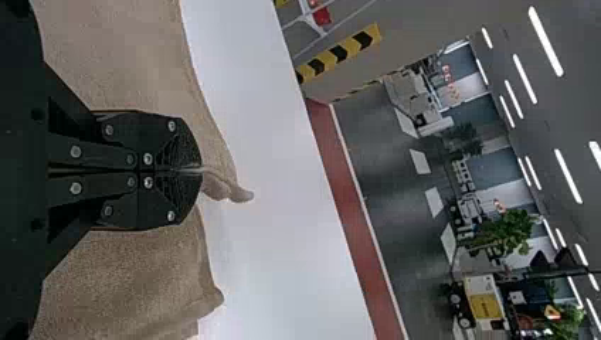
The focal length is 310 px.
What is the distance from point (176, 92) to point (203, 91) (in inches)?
1.91

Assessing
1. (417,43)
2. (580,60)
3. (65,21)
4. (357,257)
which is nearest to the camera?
(65,21)

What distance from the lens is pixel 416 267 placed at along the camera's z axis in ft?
13.418

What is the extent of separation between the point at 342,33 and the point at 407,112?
240.55 inches

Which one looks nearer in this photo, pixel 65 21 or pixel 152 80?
pixel 65 21

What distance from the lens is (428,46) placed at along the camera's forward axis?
7.931 ft

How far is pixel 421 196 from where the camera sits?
590.2cm

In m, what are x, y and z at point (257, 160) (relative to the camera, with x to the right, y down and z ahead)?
(-0.064, -0.011, 0.413)

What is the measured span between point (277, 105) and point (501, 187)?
14.169m

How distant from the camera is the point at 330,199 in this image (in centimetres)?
55.2

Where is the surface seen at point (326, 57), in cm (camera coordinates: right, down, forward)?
(15.6, -80.4, 221.7)

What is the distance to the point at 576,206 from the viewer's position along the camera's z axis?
22.656ft

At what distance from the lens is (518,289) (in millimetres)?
10685

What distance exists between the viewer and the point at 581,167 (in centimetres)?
569.9

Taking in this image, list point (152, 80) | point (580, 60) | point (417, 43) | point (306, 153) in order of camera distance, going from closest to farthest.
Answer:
point (152, 80)
point (306, 153)
point (417, 43)
point (580, 60)

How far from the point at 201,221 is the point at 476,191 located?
46.686 ft

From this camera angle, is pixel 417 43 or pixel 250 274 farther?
pixel 417 43

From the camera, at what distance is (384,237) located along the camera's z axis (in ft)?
11.492

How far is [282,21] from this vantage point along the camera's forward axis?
94.29 inches

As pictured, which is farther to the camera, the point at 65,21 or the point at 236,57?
the point at 236,57

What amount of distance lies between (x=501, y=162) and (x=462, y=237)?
608.2cm

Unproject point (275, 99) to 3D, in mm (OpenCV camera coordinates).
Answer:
(-48, -113, 506)

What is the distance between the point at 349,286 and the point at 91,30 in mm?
468
